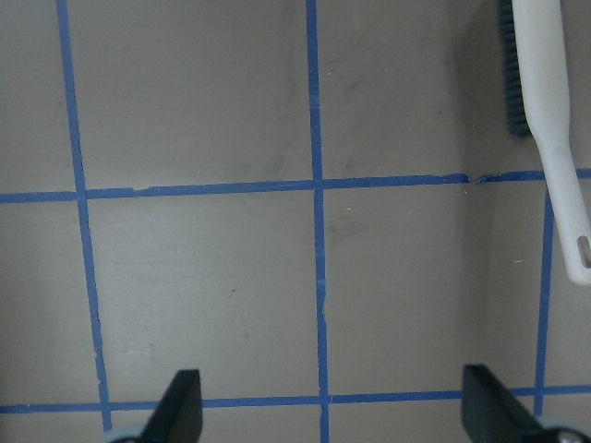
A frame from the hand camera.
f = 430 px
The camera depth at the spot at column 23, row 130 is 432 millimeters.
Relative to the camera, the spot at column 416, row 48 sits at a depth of 418 millimeters.
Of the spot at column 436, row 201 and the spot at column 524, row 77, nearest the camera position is the spot at column 524, row 77.
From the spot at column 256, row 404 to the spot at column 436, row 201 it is 299 millimeters.
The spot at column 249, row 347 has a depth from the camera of 468 millimeters.
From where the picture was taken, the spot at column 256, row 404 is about 480 millimeters away.
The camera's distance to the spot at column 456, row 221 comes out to 445 millimeters.
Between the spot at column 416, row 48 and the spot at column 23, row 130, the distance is 402 millimeters.
